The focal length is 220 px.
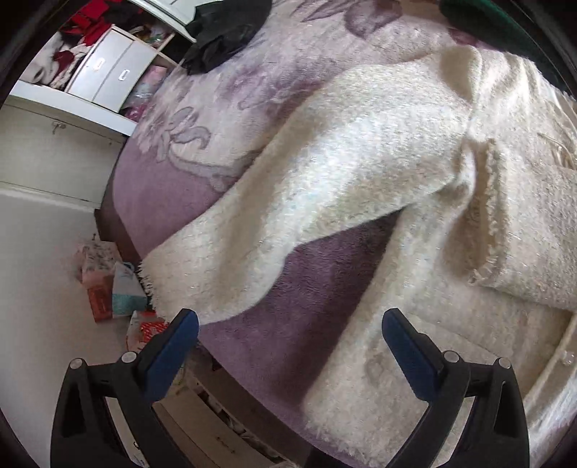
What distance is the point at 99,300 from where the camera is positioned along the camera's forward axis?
0.980 meters

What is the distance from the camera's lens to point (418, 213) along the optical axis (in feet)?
0.529

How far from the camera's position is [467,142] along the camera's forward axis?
13.3cm

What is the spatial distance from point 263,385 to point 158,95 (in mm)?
769

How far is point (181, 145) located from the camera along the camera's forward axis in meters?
0.375

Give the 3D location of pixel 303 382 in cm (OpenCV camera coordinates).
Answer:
(1.7, 14.6, 20.5)

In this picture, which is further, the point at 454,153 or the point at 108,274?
the point at 108,274

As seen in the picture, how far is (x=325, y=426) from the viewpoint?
0.516 feet

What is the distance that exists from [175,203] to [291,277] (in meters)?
0.258

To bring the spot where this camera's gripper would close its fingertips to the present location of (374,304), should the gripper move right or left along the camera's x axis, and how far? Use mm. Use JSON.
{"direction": "right", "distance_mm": 72}

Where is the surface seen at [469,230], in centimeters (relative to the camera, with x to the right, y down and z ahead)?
(15.6, -1.1, 14.6)

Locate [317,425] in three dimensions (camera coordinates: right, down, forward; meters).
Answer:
(0.028, 0.170, 0.158)

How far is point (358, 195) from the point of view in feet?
0.574

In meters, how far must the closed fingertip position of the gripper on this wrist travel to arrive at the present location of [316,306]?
0.086

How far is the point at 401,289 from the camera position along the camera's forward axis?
0.162 m

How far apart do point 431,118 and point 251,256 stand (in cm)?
20.5

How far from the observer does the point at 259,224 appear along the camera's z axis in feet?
0.627

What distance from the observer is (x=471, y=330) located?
13.6cm

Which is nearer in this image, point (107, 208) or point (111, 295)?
point (111, 295)

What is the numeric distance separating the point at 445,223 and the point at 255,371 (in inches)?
9.92

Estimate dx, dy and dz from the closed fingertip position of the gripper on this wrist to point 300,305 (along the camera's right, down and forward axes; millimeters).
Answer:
(13, 25, 85)

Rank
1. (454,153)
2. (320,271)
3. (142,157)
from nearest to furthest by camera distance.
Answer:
(454,153), (320,271), (142,157)

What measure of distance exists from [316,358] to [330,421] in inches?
2.68

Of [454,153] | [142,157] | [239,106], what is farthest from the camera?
[142,157]

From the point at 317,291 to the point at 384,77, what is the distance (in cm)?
22.0

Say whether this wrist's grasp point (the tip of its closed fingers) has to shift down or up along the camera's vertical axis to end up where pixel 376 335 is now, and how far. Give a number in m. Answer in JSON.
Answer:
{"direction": "down", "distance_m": 0.041}

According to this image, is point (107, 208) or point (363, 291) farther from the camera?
point (107, 208)
